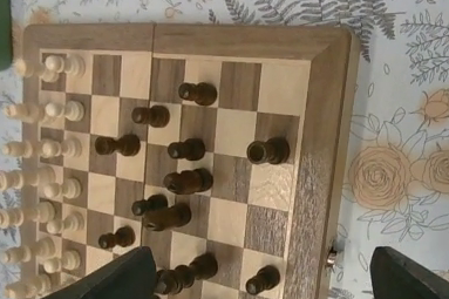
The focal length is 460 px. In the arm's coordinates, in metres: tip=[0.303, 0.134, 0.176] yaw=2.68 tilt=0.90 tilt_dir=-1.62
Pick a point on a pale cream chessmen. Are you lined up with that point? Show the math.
Pale cream chessmen: pixel (70, 189)
Where the gripper would land if it went straight down: (378, 212)
Offset right in the picture ≈ -0.238 m
Offset up in the picture ≈ 0.013 m
Picture right, in the arm's axes = (cos(yaw), sin(yaw)) = (cos(2.68), sin(2.68)) = (-0.895, 0.445)
Picture up, in the arm's axes = (-sin(yaw), cos(yaw)) = (-0.445, -0.895)
Move = offset right × picture right + offset up × picture up = -0.238 × (-0.895, 0.445) + 0.013 × (-0.445, -0.895) = (0.207, -0.118) m
New position = tip + move = (0.303, 0.134) + (0.207, -0.118) = (0.510, 0.016) m
Distance to move = √(0.207² + (-0.118)²) = 0.238 m
Lined up (within 0.02 m)? 0.238 ≥ 0.02, so no
